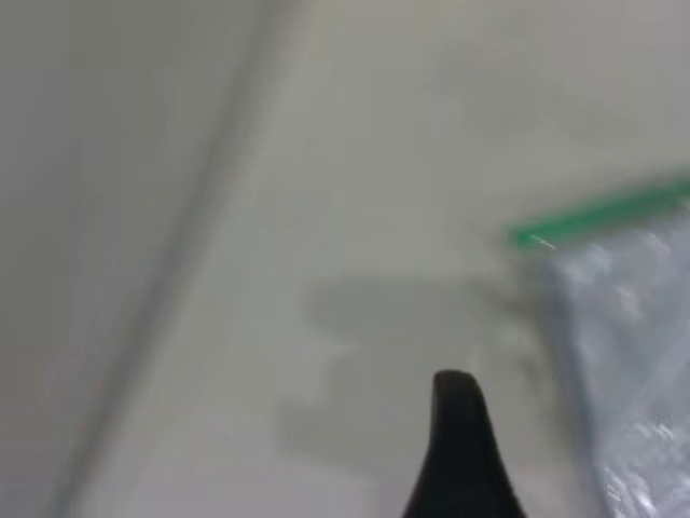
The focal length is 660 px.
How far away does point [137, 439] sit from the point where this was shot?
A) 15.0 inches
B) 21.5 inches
A)
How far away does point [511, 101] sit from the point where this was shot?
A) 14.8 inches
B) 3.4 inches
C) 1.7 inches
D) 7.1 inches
A)
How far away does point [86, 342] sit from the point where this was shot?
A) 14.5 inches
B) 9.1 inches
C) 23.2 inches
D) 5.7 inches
A)
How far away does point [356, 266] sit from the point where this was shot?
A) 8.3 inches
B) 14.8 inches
B)
